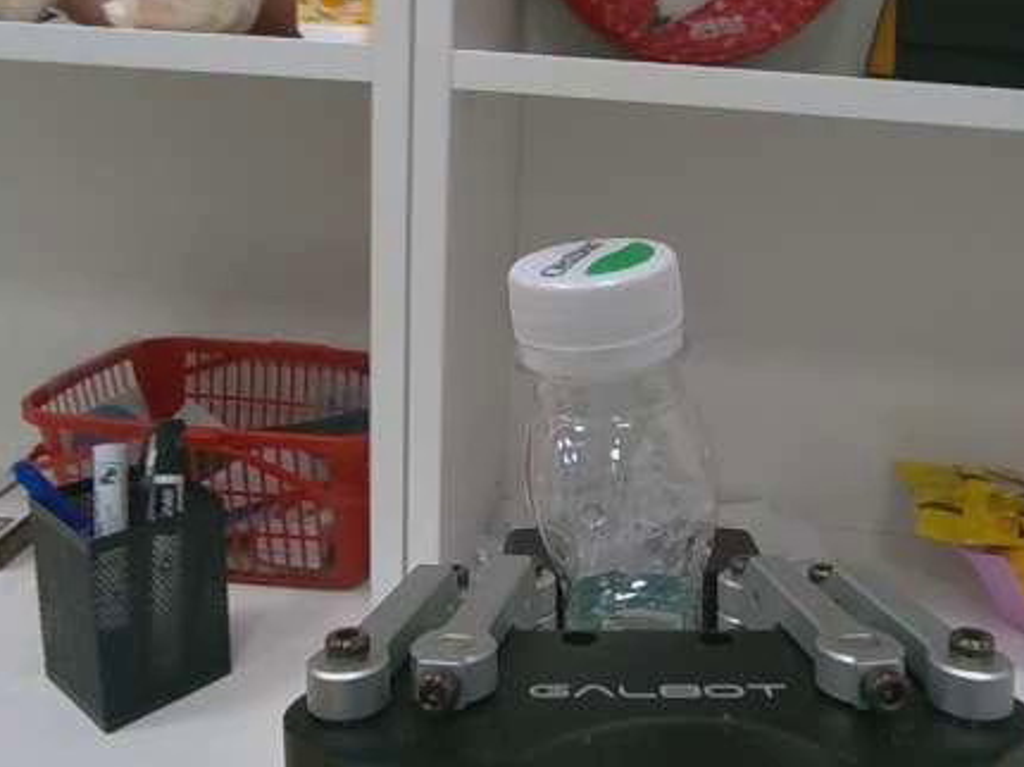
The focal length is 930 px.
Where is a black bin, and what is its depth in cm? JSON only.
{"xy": [132, 601], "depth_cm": 45.1}
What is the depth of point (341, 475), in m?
0.556
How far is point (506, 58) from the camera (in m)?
0.422
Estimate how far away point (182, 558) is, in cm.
46.8
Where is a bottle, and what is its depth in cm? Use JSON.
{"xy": [620, 465], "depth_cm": 16.5}
